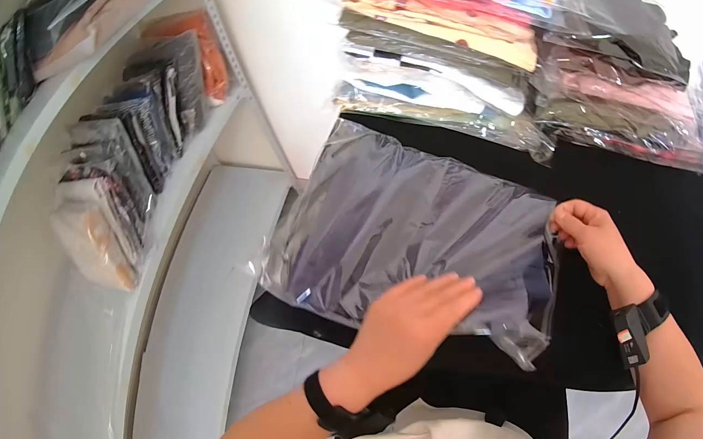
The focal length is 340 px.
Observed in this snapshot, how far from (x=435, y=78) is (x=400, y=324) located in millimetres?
358

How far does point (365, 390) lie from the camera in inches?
11.86

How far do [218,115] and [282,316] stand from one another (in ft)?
2.099

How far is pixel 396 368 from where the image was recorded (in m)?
0.294

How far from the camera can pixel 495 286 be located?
0.323m

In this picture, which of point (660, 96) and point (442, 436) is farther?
point (660, 96)

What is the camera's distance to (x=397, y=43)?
1.413ft

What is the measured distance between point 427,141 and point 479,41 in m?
0.217

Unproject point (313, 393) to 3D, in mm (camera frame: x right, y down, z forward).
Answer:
(-45, 173, 308)

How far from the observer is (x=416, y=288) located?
33.3 centimetres

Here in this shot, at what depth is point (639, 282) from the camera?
0.254 m

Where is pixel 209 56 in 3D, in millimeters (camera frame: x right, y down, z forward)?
(-392, -413, 753)

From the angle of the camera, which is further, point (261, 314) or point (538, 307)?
point (261, 314)

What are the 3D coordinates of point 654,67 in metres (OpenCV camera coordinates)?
(0.416, -0.227, 0.294)

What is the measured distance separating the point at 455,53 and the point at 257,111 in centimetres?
84.3

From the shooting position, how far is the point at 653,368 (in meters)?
0.216

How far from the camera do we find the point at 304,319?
1.328ft

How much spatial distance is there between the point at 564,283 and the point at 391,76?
1.401 feet

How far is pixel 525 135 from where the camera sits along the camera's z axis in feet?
1.529

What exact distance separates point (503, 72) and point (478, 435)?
484mm
